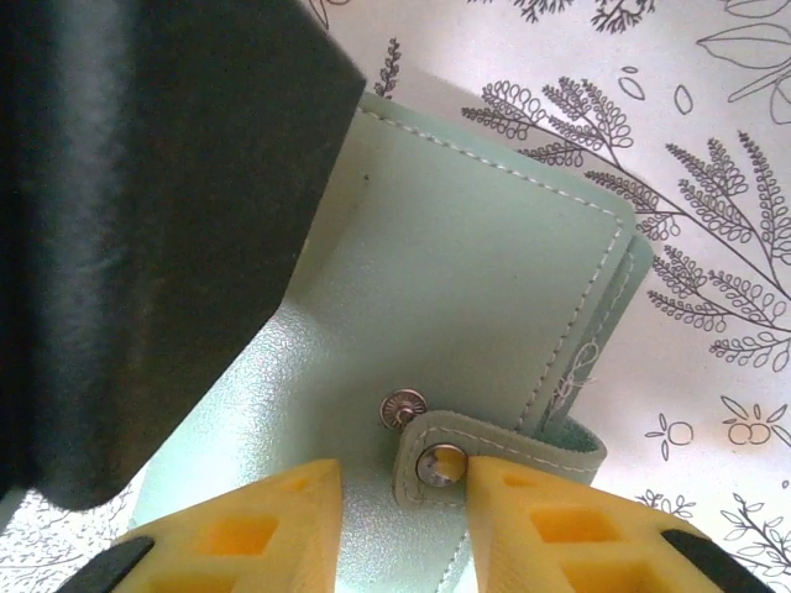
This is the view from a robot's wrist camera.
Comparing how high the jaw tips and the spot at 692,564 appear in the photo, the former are higher.
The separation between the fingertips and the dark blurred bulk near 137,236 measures 7.2 cm.
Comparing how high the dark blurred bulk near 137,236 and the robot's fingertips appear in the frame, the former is higher.
